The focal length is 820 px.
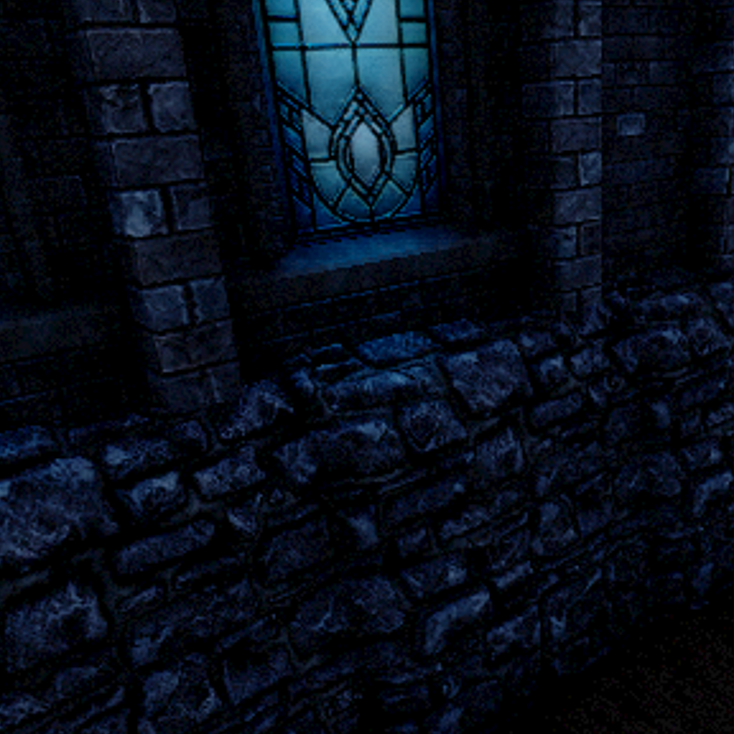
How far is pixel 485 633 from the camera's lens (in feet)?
19.1

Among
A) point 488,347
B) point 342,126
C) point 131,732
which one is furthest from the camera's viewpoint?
point 488,347

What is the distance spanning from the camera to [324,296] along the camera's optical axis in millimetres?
5360

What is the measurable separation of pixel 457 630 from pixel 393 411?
1660mm

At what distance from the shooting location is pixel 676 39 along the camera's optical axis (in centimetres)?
681

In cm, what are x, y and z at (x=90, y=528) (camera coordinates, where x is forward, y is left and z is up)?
(441, 141, -87)

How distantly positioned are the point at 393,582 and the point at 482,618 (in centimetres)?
82

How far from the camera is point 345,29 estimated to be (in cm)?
538

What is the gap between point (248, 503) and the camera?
16.1 ft

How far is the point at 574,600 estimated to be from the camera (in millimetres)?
6279

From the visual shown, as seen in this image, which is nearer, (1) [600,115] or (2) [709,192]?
(1) [600,115]

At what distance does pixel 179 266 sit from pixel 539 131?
9.37ft

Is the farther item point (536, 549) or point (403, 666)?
point (536, 549)

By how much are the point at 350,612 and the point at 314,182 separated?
282 centimetres

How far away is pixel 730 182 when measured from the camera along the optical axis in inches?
271

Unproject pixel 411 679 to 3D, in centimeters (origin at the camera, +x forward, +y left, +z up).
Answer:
(548, -33, -219)

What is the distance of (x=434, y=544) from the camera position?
18.0ft

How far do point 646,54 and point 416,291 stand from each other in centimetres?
283

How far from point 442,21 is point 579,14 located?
0.94 meters

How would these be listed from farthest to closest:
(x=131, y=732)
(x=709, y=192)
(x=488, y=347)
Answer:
(x=709, y=192) > (x=488, y=347) > (x=131, y=732)

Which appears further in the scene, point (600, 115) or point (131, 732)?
point (600, 115)

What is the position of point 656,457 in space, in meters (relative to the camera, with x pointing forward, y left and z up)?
(6.76, -2.52, -0.79)

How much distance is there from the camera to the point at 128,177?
172 inches
